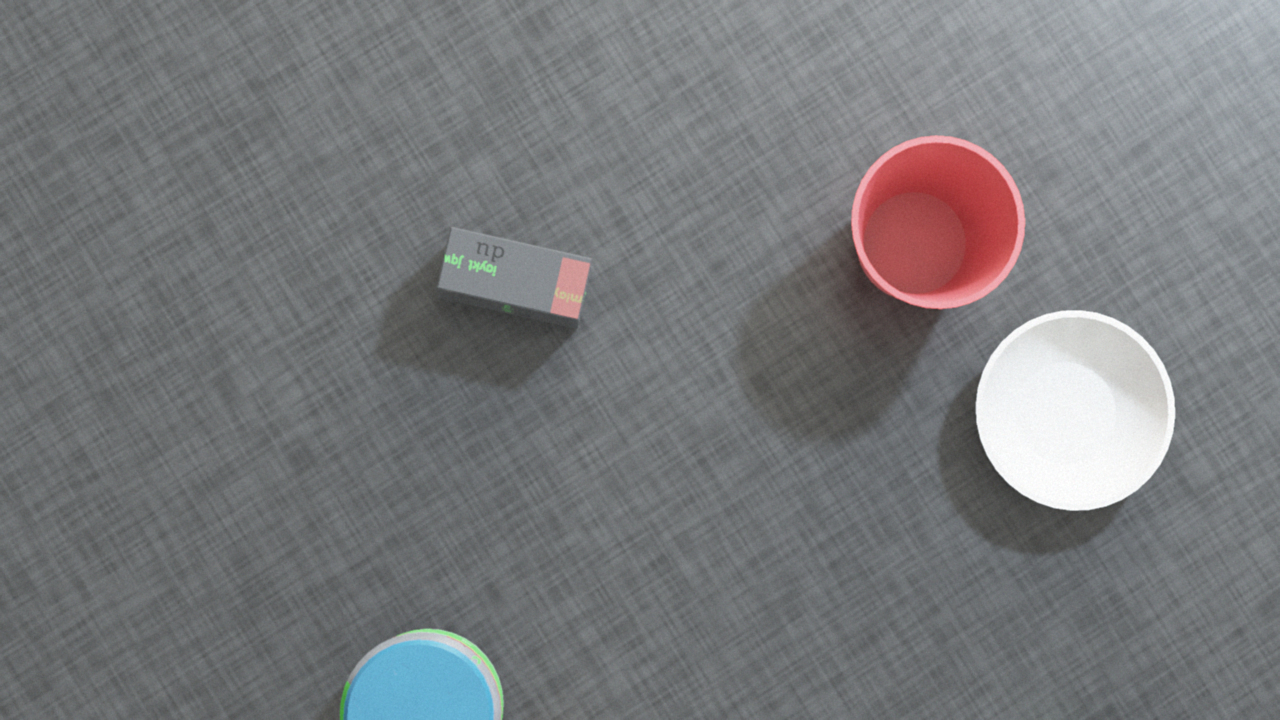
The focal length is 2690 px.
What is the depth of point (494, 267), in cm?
134.5
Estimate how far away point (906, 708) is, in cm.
138.3
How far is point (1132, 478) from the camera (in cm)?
137.1
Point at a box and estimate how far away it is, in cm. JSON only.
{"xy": [514, 277], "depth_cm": 134.5}
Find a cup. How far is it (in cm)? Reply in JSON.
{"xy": [937, 222], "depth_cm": 140.0}
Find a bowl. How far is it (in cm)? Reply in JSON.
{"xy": [1075, 410], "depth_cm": 139.5}
